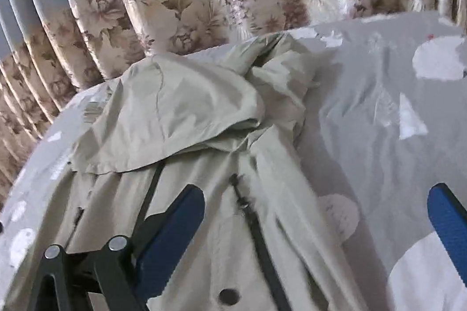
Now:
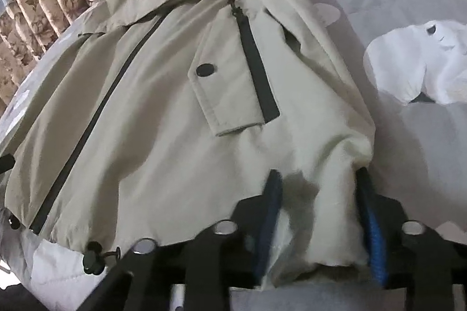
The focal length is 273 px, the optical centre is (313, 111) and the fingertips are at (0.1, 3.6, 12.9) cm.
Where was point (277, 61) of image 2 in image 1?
out of view
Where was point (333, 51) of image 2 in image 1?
[359, 302]
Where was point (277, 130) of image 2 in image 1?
out of view
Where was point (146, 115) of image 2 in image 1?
out of view
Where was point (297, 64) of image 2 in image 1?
out of view
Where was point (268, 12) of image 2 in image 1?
[283, 230]
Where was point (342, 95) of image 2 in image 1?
out of view
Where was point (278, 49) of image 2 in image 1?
[304, 300]
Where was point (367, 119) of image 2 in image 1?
out of view
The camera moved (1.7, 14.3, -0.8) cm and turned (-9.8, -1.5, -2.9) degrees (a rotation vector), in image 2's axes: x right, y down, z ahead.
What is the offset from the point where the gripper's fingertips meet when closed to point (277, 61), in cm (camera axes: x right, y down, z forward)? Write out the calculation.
Match in image 1: out of view, so can't triangulate
Depth ≈ 17.6 cm
Right of the camera = (x - centre x) · depth / focal length = (277 - 313) · 17.6 / 273 = -2.3 cm
Down from the camera = (y - centre y) · depth / focal length = (61 - 111) · 17.6 / 273 = -3.2 cm
Offset = (right, down, depth) - fingertips = (-2.3, -3.2, 17.6) - (0.1, 3.6, 12.9) = (-2.4, -6.8, 4.7) cm
If I closed now, would that point be between the fingertips? no
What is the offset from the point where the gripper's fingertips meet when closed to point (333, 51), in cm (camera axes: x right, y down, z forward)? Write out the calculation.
Match in image 1: (359, 302)
Lens distortion: too large to triangulate
Depth ≈ 16.9 cm
Right of the camera = (x - centre x) · depth / focal length = (333 - 313) · 16.9 / 273 = 1.2 cm
Down from the camera = (y - centre y) · depth / focal length = (51 - 111) · 16.9 / 273 = -3.7 cm
Offset = (right, down, depth) - fingertips = (1.2, -3.7, 16.9) - (0.1, 3.6, 12.9) = (1.1, -7.3, 4.0) cm
If I closed now, would that point be between the fingertips? no
